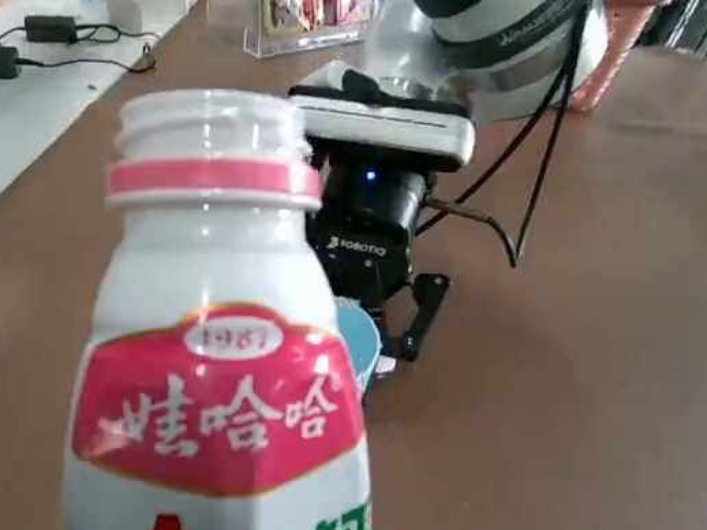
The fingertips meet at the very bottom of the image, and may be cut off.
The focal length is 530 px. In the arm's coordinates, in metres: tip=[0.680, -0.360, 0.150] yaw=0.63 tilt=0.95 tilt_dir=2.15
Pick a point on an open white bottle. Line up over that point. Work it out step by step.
Open white bottle: pixel (220, 409)
Spot straight below the gripper: (248, 507)
Error right in the picture ≈ -0.005 m
Error up in the picture ≈ -0.029 m, ignoring height (the point only appears above the landing spot because of the viewpoint)
Picture right, in the arm's axes = (cos(yaw), sin(yaw)) = (cos(0.63), sin(0.63)) = (0.808, 0.589)
Picture up, in the arm's axes = (-sin(yaw), cos(yaw)) = (-0.589, 0.808)
Move = error right × picture right + error up × picture up = -0.005 × (0.808, 0.589) + (-0.029) × (-0.589, 0.808) = (0.013, -0.026) m
New position = tip + move = (0.680, -0.360) + (0.013, -0.026) = (0.693, -0.386) m
Distance to move = √(0.013² + (-0.026)²) = 0.029 m
Lined up to begin with (within 0.02 m)? 0.029 ≥ 0.02, so no
